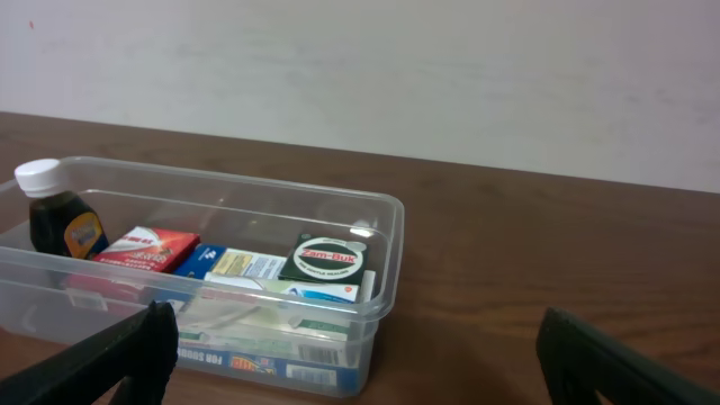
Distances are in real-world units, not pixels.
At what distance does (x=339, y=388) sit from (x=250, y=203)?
0.178m

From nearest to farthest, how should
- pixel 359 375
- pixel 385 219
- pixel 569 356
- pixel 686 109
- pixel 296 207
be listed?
pixel 569 356
pixel 359 375
pixel 385 219
pixel 296 207
pixel 686 109

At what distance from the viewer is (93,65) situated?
0.642 meters

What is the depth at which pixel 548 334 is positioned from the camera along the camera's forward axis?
9.1 cm

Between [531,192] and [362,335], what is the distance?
16.40 inches

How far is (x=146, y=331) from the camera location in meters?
0.081

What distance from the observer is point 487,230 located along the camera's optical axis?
1.448 feet

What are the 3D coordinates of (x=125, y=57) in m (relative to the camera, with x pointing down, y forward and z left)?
(-0.246, 0.622, 0.398)

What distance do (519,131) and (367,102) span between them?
241 mm

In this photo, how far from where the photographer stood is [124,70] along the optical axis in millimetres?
635

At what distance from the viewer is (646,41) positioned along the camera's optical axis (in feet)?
1.572

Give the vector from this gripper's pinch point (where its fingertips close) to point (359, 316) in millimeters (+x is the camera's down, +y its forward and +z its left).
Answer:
(29, 108, -2)

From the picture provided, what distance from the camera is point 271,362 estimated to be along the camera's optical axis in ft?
0.792

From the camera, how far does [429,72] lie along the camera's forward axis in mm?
546

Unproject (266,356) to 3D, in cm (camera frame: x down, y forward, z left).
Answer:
(10.2, 23.9, 6.0)

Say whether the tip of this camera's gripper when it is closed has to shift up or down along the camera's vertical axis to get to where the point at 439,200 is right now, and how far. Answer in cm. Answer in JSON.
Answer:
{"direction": "up", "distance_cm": 3.5}

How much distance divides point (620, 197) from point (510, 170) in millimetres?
157

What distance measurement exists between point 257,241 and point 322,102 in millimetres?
318

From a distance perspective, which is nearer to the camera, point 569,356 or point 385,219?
point 569,356

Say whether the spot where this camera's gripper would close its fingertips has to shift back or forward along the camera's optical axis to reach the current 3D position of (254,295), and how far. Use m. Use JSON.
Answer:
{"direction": "forward", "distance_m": 0.114}

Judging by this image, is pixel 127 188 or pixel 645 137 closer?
pixel 127 188

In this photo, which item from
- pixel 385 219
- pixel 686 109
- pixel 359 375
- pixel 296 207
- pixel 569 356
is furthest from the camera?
pixel 686 109

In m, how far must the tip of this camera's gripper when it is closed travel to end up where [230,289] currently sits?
0.141

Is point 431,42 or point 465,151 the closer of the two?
point 431,42

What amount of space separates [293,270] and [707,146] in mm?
627

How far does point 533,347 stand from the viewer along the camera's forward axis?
0.972ft

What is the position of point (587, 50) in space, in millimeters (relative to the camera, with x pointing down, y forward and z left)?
(-207, 496, -317)
